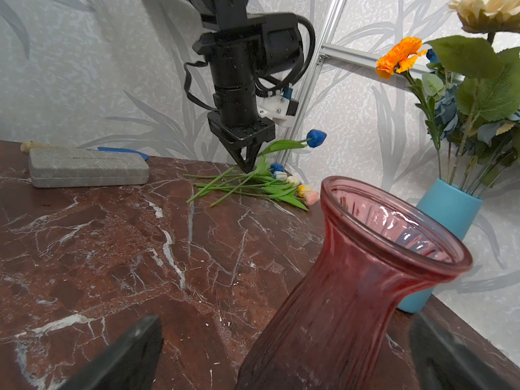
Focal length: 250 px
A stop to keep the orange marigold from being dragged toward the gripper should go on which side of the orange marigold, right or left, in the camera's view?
left

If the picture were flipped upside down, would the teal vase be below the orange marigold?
no

